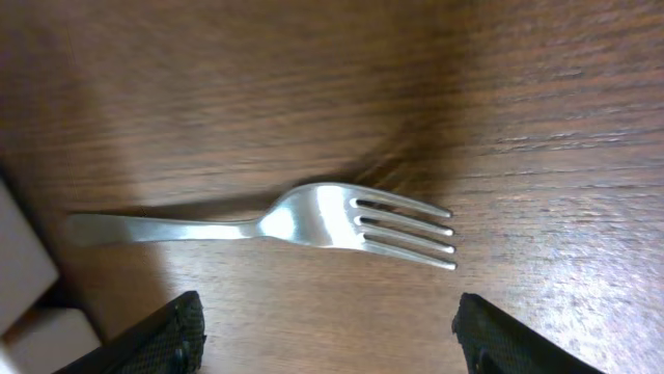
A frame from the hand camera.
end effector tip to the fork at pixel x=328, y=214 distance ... 4 cm
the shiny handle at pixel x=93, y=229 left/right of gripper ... Left
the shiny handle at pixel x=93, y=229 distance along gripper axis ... 7 cm
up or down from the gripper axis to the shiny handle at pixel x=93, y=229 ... Down
